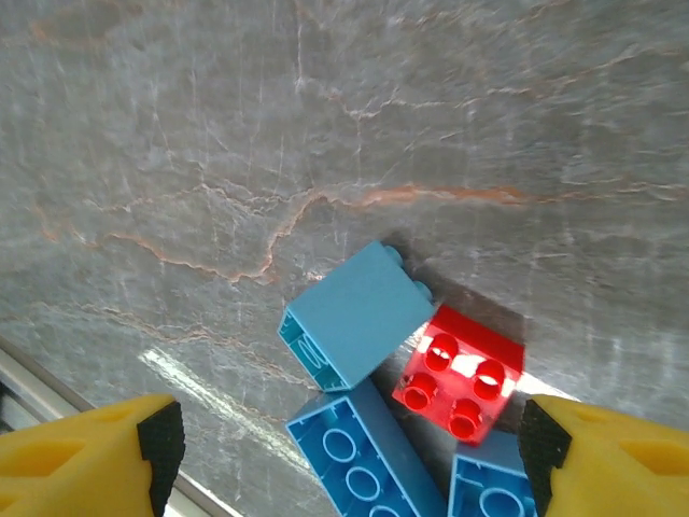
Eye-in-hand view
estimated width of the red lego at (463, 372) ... 3.1 centimetres
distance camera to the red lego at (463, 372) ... 13.2 centimetres
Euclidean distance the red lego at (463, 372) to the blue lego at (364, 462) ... 5.3 centimetres
